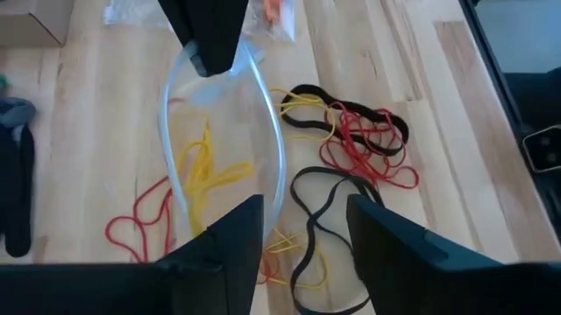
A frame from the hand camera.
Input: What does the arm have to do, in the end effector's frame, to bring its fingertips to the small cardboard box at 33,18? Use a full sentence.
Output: The TCP reaches the small cardboard box at 33,18 after a tool-frame translation of 27.9 centimeters to the left, 9.5 centimeters up and 23.9 centimeters forward.
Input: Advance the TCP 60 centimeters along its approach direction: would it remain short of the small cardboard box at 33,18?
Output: Nope
